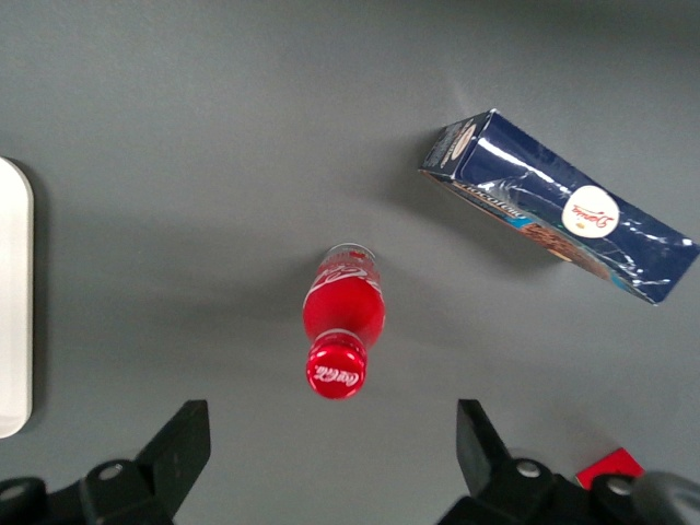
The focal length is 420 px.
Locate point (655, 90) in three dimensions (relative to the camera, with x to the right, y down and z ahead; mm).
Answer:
(249, -143, 346)

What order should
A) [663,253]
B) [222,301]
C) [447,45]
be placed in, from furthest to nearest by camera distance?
[222,301], [447,45], [663,253]

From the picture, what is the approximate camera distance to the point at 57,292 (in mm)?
379

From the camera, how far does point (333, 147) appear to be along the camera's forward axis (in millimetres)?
353

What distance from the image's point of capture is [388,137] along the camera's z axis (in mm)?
352

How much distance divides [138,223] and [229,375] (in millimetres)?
161

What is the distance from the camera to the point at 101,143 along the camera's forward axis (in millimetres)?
350

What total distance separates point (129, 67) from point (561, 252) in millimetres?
378

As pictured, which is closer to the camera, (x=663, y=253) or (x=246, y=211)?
(x=663, y=253)

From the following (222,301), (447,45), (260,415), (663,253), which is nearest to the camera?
(663,253)

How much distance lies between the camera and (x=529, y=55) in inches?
13.34

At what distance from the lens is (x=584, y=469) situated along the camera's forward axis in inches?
16.78

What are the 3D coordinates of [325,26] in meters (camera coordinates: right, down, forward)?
(-0.024, -0.188, 0.332)

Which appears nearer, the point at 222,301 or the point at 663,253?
the point at 663,253

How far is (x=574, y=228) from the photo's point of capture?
0.810ft

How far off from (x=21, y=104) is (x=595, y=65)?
0.471 metres

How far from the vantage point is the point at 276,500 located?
1.411ft

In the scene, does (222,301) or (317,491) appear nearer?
(222,301)

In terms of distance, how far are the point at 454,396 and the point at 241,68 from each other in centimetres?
34.9

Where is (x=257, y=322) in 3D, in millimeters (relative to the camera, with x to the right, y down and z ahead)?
(-89, 54, 387)

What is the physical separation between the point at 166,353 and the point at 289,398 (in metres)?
0.122

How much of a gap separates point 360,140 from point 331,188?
4.7 cm

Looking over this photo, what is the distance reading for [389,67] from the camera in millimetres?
340
